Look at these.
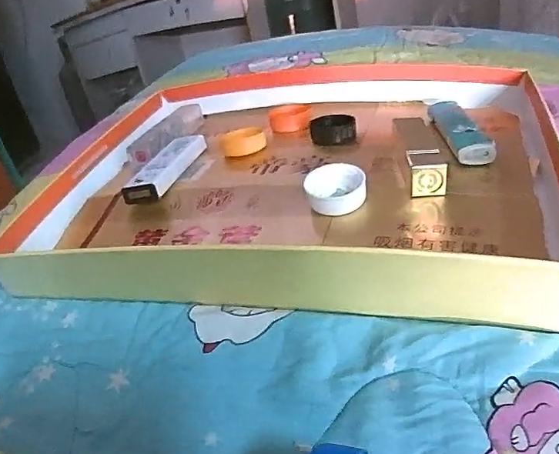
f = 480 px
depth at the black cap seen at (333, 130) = 294 mm
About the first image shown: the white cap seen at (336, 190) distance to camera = 247 mm
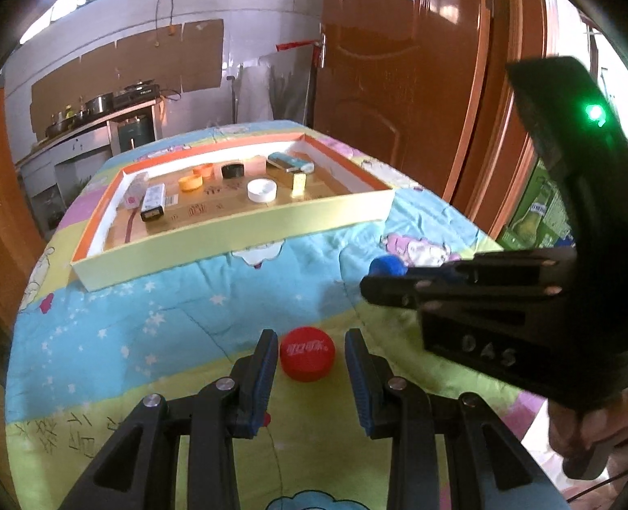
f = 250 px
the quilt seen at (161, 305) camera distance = 149 mm
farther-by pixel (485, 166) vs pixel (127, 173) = 181 mm
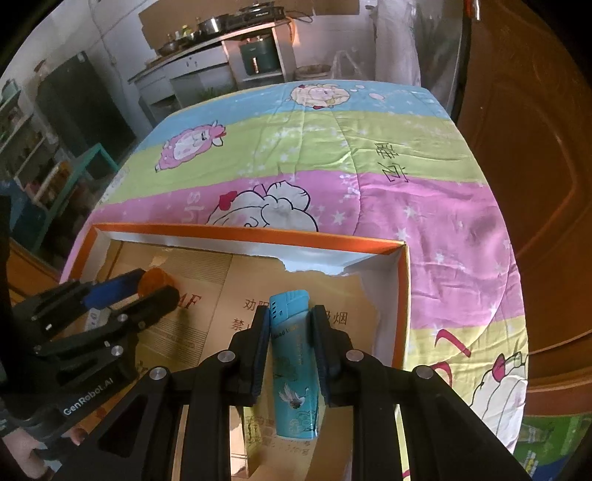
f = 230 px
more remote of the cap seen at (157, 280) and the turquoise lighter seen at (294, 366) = The cap
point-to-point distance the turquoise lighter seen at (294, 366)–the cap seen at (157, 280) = 118 mm
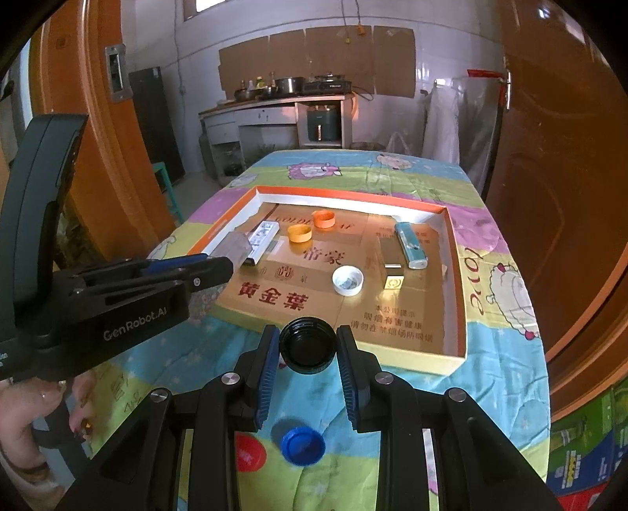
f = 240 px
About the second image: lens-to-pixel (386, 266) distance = 147 mm
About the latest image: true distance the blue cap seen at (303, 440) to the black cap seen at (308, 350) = 82 mm
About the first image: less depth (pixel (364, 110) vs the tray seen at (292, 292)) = The tray seen at (292, 292)
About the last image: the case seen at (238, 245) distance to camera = 186 mm
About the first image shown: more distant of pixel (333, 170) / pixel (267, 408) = Pixel (333, 170)
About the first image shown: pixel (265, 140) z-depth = 311 mm
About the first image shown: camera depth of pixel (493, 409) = 133 mm
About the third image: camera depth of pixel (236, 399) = 64 mm
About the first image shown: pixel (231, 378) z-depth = 167 mm
